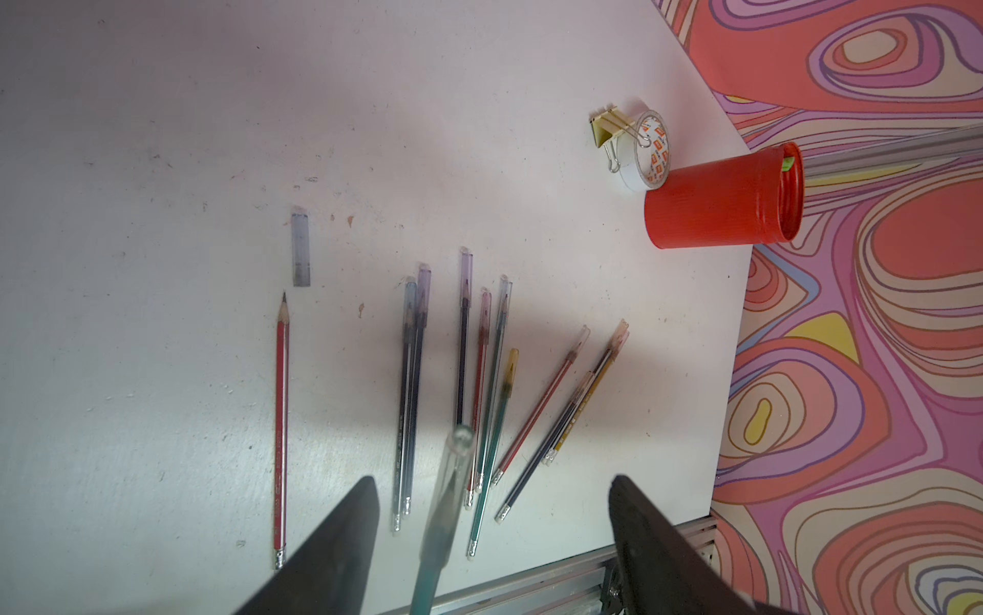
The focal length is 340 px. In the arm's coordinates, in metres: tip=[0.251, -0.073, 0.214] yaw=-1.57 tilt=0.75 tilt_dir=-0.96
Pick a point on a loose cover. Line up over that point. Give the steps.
Loose cover: pixel (301, 247)
Going straight down, the gripper lands at: (327, 359)
Gap right in the image ≈ -0.015 m
Gap up in the image ≈ 0.077 m
Image right, in the arm's axes = (cos(yaw), sin(yaw)) = (cos(-1.57), sin(-1.57)) = (0.001, -1.000)
Image up, in the arm's axes = (-sin(yaw), cos(yaw)) = (1.000, 0.001)
Move = gap right · image right + gap up · image up = -0.015 · (0.001, -1.000) + 0.077 · (1.000, 0.001) = (0.077, 0.015) m
Target = tip + move = (0.251, -0.073) + (0.077, 0.015) = (0.328, -0.058) m
Distance to move = √(0.077² + 0.015²) = 0.078 m
Lined up before moving (within 0.02 m)? 0.078 ≥ 0.02, so no
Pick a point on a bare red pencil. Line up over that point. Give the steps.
Bare red pencil: pixel (280, 425)
Going straight down, the gripper lands at: (327, 359)
Gap right in the image ≈ -0.031 m
Gap up in the image ≈ -0.038 m
Image right, in the arm's axes = (cos(yaw), sin(yaw)) = (cos(-1.57), sin(-1.57)) = (0.001, -1.000)
Image up, in the arm's axes = (-sin(yaw), cos(yaw)) = (1.000, 0.001)
Move = gap right · image right + gap up · image up = -0.031 · (0.001, -1.000) + (-0.038) · (1.000, 0.001) = (-0.038, 0.031) m
Target = tip + move = (0.251, -0.073) + (-0.038, 0.031) = (0.213, -0.042) m
Distance to move = √((-0.038)² + 0.031²) = 0.049 m
Lined up before moving (within 0.02 m)? 0.049 ≥ 0.02, so no
